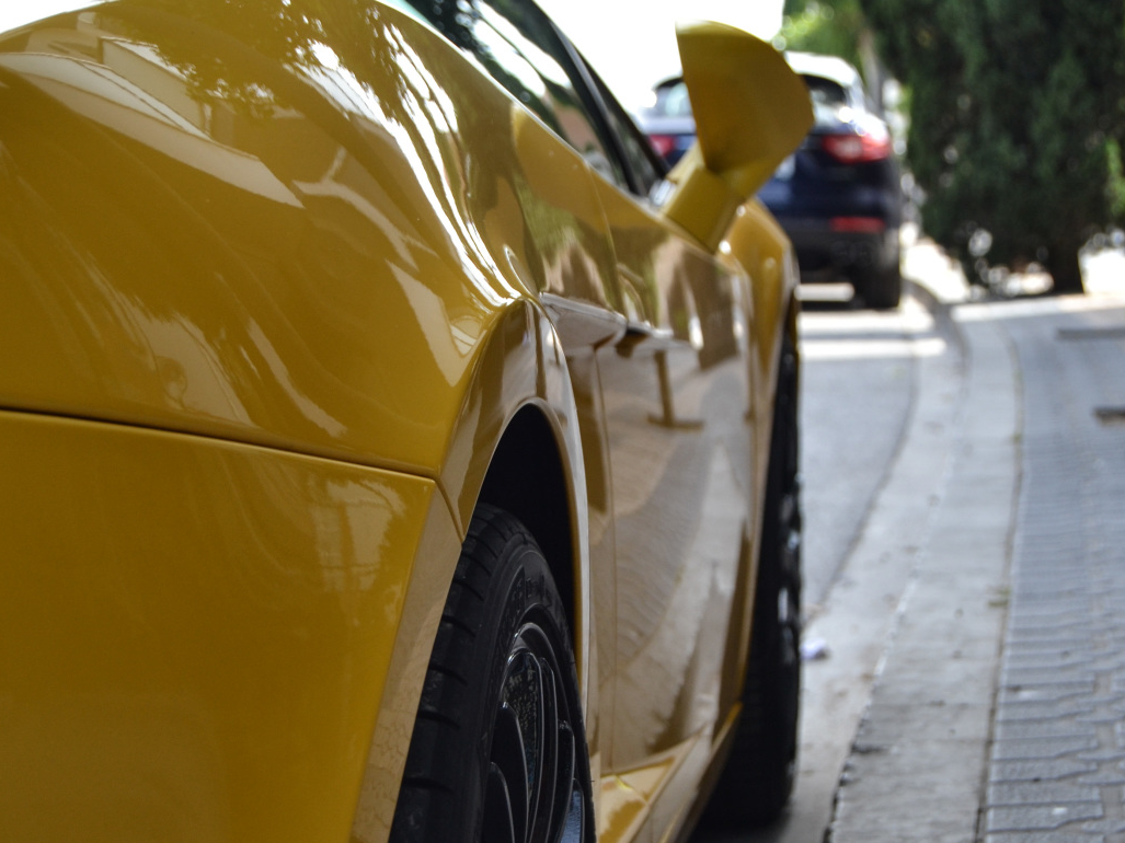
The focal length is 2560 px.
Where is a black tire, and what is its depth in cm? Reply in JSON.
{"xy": [770, 637], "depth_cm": 345.9}
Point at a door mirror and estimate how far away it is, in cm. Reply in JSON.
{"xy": [732, 126], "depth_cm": 298.3}
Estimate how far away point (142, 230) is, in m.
1.87
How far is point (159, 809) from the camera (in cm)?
184.7
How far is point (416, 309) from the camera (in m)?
2.03
